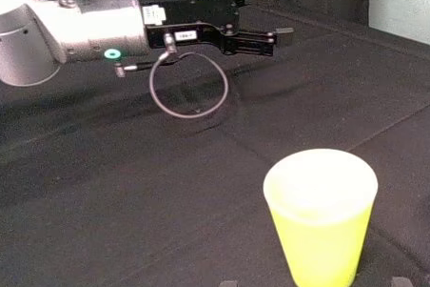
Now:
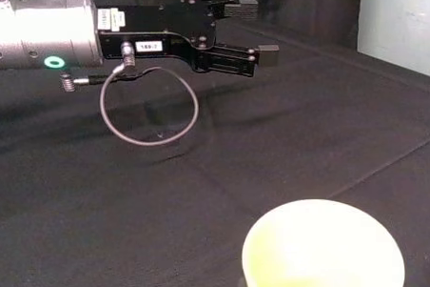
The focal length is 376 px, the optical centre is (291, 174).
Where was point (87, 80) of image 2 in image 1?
[136, 67]
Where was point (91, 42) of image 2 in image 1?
[141, 35]
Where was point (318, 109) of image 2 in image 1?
[331, 81]
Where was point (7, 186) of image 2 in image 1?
[81, 157]
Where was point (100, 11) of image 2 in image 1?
[144, 9]
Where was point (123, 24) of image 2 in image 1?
[164, 18]
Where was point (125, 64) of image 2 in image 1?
[168, 52]
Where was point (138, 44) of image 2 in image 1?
[177, 34]
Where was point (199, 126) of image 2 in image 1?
[229, 100]
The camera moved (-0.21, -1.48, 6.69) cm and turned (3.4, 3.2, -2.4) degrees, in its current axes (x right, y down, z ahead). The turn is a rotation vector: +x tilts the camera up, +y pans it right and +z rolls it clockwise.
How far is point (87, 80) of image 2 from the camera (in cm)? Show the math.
In image 1: (136, 67)
Lens distortion: small
With the camera's turn undone = (136, 67) rotated by (-3.4, -3.2, 2.4) degrees = (118, 82)
Parallax in x = 118 - 87 = 31 px
Pixels from centre = 118 - 291 = -173 px
Depth = (focal length * move right - pixels from centre * move ahead) / parallax = (376 * (-0.21) - (-173) * 6.69) / 31 = (-78.96 - (-1157.37)) / 31 = 1078.41 / 31 = 34.8 cm
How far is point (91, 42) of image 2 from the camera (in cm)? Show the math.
In image 1: (141, 35)
Lens distortion: small
With the camera's turn undone = (141, 35) rotated by (-3.4, -3.2, 2.4) degrees = (125, 50)
Parallax in x = 125 - 91 = 34 px
Pixels from centre = 125 - 291 = -166 px
Depth = (focal length * move right - pixels from centre * move ahead) / parallax = (376 * (-0.21) - (-166) * 6.69) / 34 = (-78.96 - (-1110.54)) / 34 = 1031.58 / 34 = 30.3 cm
